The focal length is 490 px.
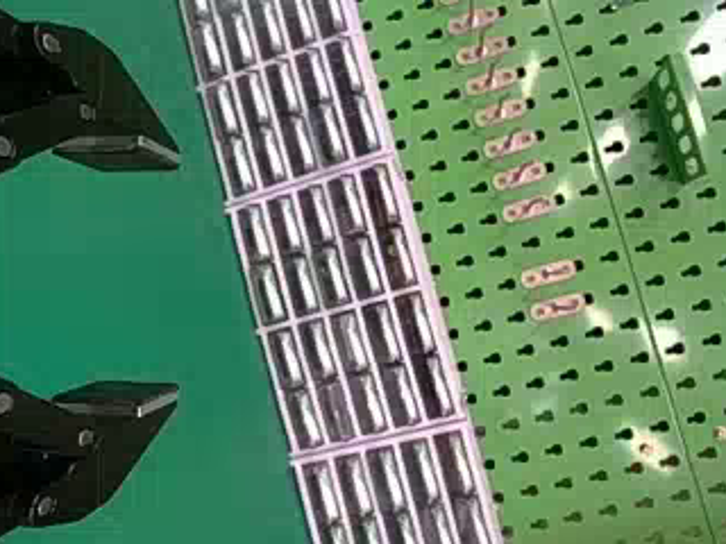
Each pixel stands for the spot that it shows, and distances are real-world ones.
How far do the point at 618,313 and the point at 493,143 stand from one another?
1.002ft

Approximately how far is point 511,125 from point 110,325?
0.589 meters

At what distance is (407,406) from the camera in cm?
59.1

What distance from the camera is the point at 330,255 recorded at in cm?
61.0

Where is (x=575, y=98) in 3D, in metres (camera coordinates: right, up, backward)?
(0.309, 0.253, -0.698)

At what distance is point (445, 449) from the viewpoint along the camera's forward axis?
0.575 metres

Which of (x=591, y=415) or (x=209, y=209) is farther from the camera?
(x=591, y=415)

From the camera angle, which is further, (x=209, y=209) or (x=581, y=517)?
(x=581, y=517)

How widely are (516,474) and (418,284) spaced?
1.126 feet

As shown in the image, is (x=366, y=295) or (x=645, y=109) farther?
(x=645, y=109)

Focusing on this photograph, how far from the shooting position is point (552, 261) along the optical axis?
2.292 feet

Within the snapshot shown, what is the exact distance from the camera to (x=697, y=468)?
649 mm

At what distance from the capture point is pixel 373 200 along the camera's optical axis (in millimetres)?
601

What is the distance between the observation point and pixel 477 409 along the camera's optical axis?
2.350 feet

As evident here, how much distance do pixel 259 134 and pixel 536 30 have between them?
437 millimetres

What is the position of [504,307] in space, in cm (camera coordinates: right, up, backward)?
(20.9, -5.2, -71.2)

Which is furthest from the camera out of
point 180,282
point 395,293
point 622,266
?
point 622,266

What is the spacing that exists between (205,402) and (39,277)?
0.199 m

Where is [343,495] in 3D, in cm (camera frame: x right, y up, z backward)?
(-2.3, -27.3, -59.7)

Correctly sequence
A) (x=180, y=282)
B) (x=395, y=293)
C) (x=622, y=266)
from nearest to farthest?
(x=180, y=282) < (x=395, y=293) < (x=622, y=266)

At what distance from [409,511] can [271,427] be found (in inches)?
7.61

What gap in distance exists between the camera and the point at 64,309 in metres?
0.352

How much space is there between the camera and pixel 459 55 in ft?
2.412
